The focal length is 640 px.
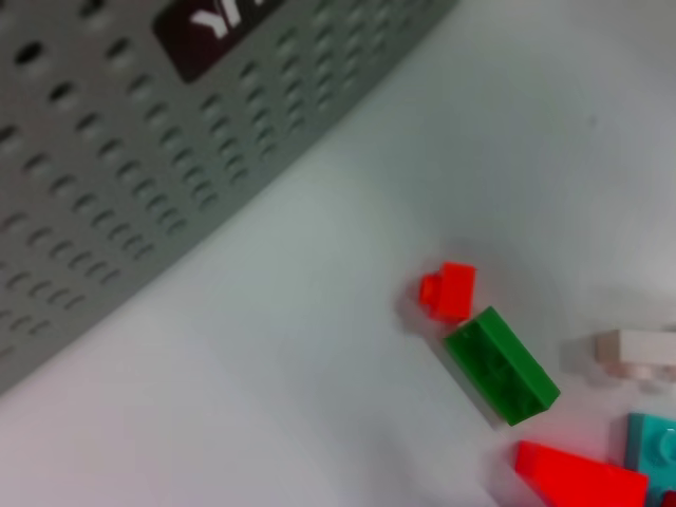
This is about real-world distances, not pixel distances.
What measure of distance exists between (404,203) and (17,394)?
128 millimetres

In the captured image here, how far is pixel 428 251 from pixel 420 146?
0.035m

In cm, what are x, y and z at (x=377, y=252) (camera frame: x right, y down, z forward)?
(1.4, -0.1, 20.0)

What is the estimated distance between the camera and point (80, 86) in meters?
0.093

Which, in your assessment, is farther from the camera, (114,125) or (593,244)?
(593,244)

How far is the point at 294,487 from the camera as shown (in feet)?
0.614

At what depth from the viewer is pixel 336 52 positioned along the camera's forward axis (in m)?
0.151

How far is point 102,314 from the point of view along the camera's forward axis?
0.591 ft

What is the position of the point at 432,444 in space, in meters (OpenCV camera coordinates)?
(0.030, 0.055, 0.191)

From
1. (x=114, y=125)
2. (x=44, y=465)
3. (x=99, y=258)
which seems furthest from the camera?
(x=44, y=465)

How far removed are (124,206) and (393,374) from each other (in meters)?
0.098

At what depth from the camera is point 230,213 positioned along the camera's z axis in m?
0.189

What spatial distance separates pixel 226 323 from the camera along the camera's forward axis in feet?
0.639

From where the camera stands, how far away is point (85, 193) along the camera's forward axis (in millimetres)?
118

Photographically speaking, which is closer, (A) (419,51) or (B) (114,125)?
(B) (114,125)

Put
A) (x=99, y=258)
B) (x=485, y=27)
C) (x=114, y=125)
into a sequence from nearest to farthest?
(x=114, y=125), (x=99, y=258), (x=485, y=27)

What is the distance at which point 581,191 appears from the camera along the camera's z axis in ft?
0.675

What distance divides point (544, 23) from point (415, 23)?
0.196 ft

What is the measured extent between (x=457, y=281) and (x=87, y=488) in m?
0.122

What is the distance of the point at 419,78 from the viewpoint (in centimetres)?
21.1

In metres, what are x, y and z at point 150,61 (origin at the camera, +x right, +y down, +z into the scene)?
(-0.028, -0.030, 0.100)

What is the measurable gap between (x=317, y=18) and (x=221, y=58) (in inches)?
1.03
